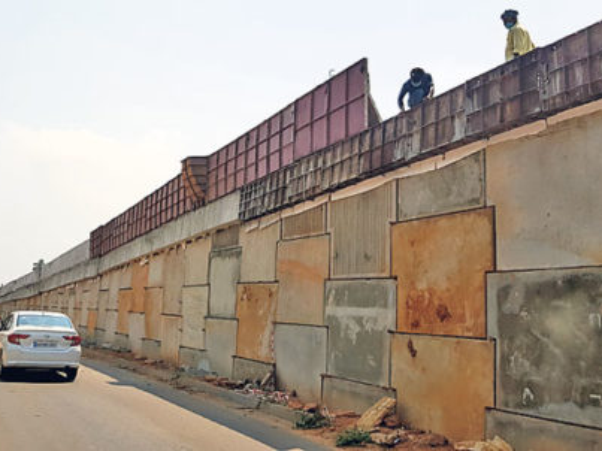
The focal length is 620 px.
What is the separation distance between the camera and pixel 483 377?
7962mm

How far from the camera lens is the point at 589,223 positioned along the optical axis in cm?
686

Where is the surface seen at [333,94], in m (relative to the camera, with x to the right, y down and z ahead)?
(0.66, -2.67, 12.66)

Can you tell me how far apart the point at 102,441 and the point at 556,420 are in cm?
549

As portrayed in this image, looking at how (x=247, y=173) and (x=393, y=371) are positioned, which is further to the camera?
(x=247, y=173)

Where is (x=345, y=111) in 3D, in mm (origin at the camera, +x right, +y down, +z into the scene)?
(861, -2220, 12065)

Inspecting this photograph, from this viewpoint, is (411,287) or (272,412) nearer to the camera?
(411,287)

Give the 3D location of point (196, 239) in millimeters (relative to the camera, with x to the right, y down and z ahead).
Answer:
(-3210, 435, 18738)

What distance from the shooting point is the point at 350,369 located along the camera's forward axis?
10560 millimetres

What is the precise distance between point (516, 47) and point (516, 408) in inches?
200

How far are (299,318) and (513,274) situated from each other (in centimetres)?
549

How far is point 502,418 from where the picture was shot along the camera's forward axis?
7602 millimetres

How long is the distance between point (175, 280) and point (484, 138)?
44.7ft

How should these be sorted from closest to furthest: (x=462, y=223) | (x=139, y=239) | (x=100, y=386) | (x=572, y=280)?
(x=572, y=280) < (x=462, y=223) < (x=100, y=386) < (x=139, y=239)

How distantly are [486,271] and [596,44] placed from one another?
9.63 ft

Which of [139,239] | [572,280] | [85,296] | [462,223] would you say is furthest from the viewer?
[85,296]

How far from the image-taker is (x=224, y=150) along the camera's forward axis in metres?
18.2

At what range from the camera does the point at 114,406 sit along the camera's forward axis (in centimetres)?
1092

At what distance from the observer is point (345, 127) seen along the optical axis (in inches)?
472

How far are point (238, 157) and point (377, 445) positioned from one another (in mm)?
10352

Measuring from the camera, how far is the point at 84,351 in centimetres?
2716

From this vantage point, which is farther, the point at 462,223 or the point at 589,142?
the point at 462,223

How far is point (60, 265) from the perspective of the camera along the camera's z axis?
4493 centimetres
